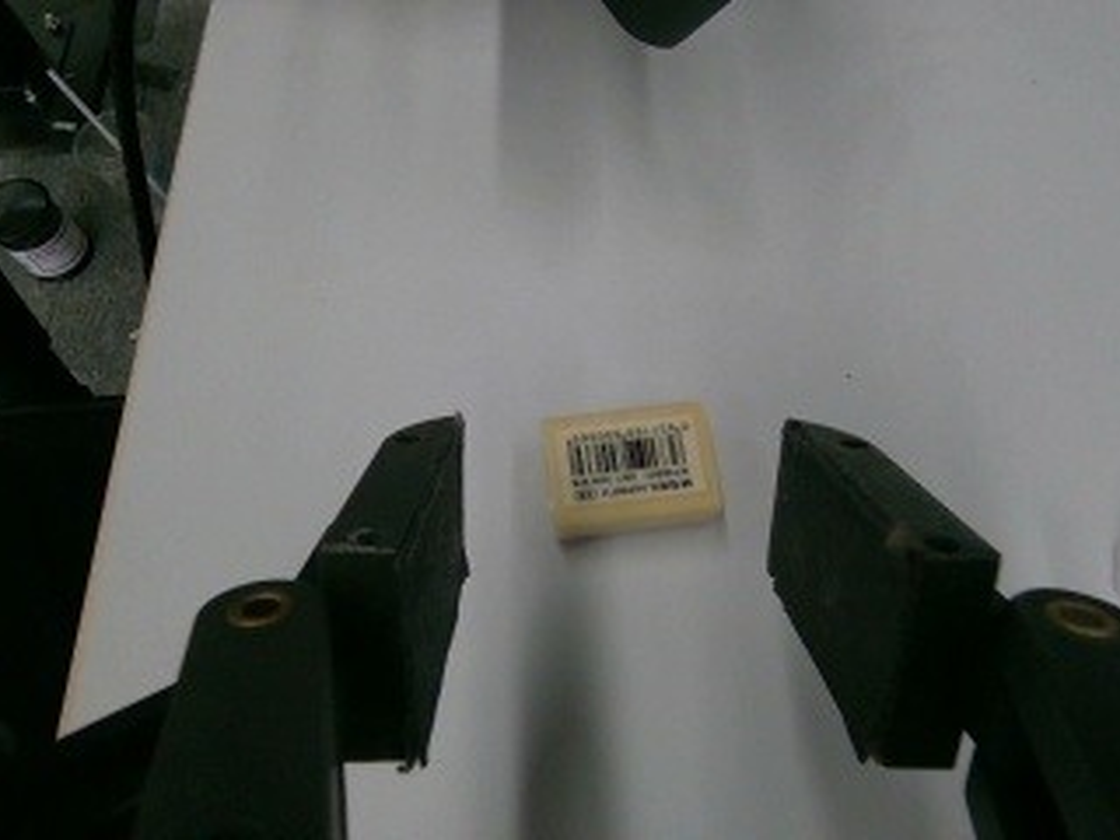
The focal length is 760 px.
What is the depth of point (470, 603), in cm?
15.2
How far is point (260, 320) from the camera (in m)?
0.18
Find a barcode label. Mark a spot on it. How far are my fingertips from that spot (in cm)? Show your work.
Where the fingertips would meet: at (605, 464), depth ≈ 11.2 cm
Barcode label: at (631, 463), depth ≈ 14.8 cm
Ahead = object depth - fingertip depth = 14.8 - 11.2 = 3.6 cm
Right of the fingertips ≈ 0.8 cm
Down from the fingertips ≈ 0.2 cm
Straight-line distance = √(ahead² + right² + down²) = √(3.6² + 0.8² + 0.2²) = 3.7 cm
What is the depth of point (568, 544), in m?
0.16
